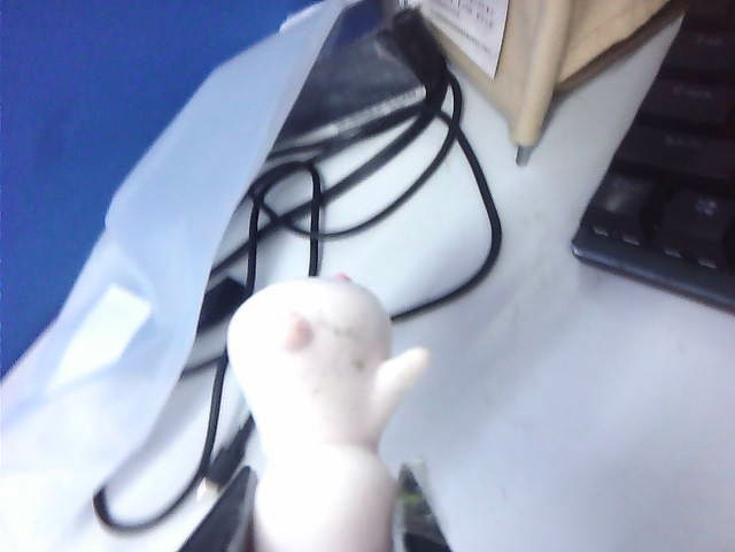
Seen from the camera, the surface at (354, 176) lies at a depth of 268 millimetres.
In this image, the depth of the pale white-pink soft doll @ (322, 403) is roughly 92 millimetres.
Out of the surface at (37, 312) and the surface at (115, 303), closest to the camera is the surface at (115, 303).
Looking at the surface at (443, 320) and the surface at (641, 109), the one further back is the surface at (443, 320).
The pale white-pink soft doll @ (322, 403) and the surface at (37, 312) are 308 millimetres apart.
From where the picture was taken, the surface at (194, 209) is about 234 millimetres away.
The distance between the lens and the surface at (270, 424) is 93 millimetres.
